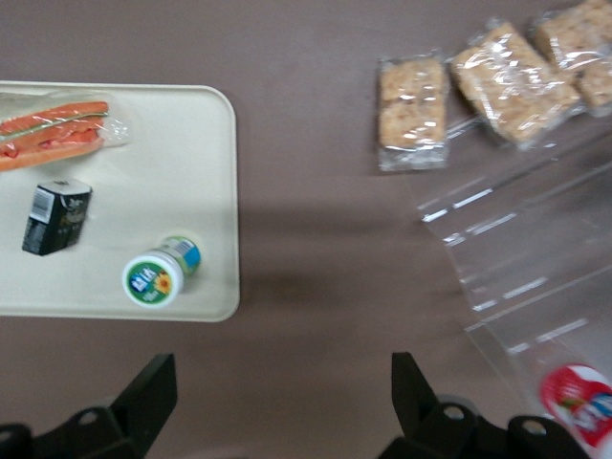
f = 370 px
Input: Gripper vs the tray at column 166, row 184 in the camera picture: move up or move down to point straight at it?
Output: Up.
Input: Check: the tray at column 166, row 184 lies to the left of the end effector?
Output: Yes.
